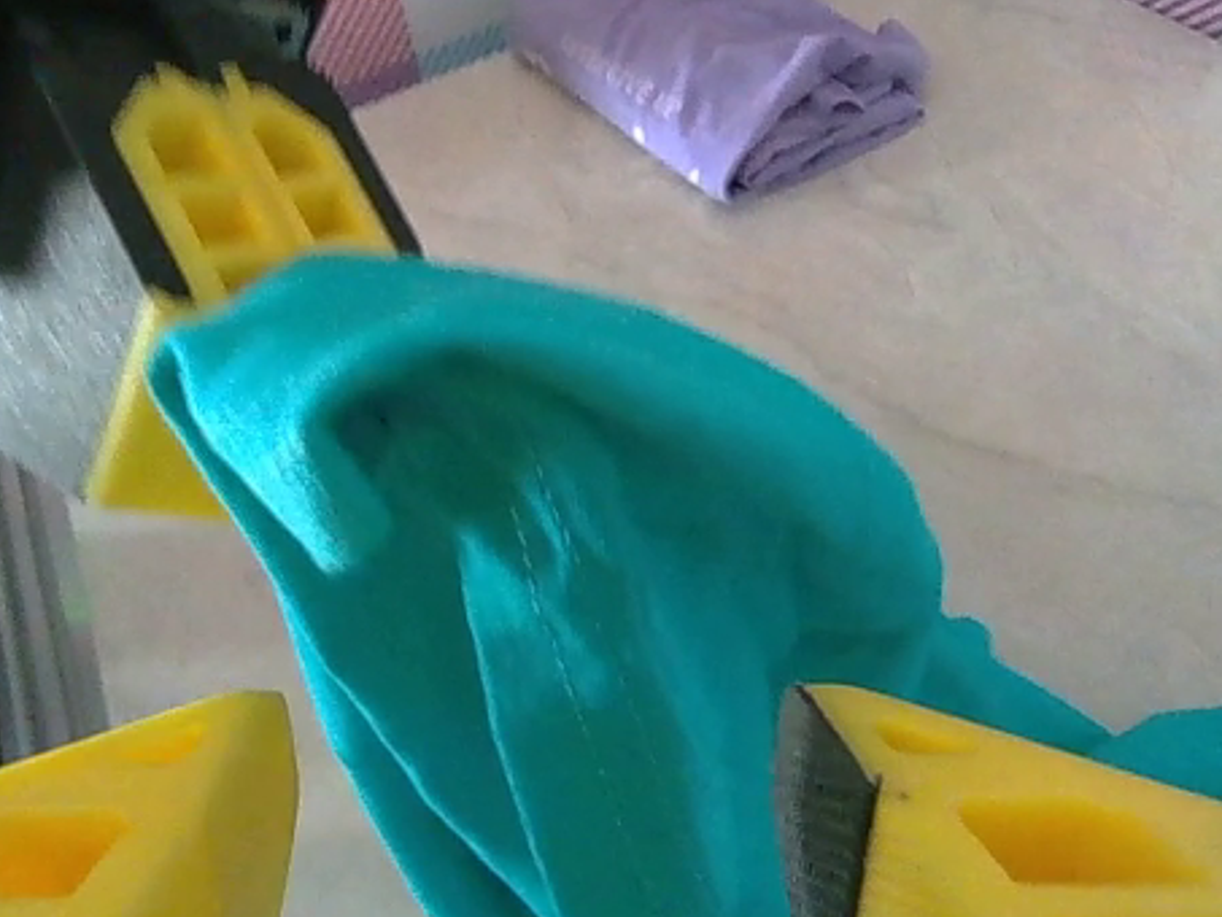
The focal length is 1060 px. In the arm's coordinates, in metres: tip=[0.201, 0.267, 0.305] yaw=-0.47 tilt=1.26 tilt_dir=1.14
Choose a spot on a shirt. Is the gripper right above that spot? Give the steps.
Shirt: at (586, 559)
Where the gripper would land: (568, 864)
Gap right in the picture ≈ 0.005 m
Gap up in the picture ≈ 0.021 m
Picture right, in the arm's axes = (cos(yaw), sin(yaw)) = (cos(-0.47), sin(-0.47)) = (0.892, -0.453)
Picture up, in the arm's axes = (-sin(yaw), cos(yaw)) = (0.453, 0.892)
Move = gap right × picture right + gap up × picture up = 0.005 × (0.892, -0.453) + 0.021 × (0.453, 0.892) = (0.014, 0.016) m
New position = tip + move = (0.201, 0.267) + (0.014, 0.016) = (0.215, 0.283) m
Length of the move = √(0.014² + 0.016²) = 0.021 m
Lined up (within 0.02 m)? 0.021 ≥ 0.02, so no
